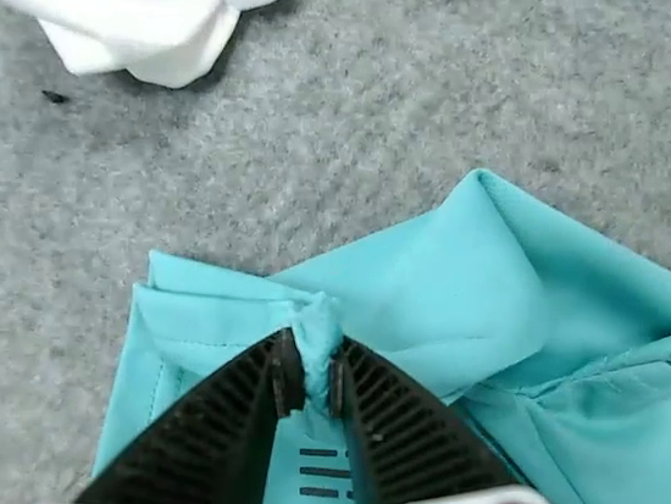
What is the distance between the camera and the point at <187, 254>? The point at <187, 254> appears at a camera distance of 7.0 in.
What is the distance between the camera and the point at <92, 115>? The point at <92, 115> appears at a camera distance of 7.0 in.
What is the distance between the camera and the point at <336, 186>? The point at <336, 186> appears at a camera distance of 7.2 in.
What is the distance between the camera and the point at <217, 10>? The point at <217, 10> appears at a camera distance of 6.7 in.
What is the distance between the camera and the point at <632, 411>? The point at <632, 411> appears at a camera distance of 6.5 in.
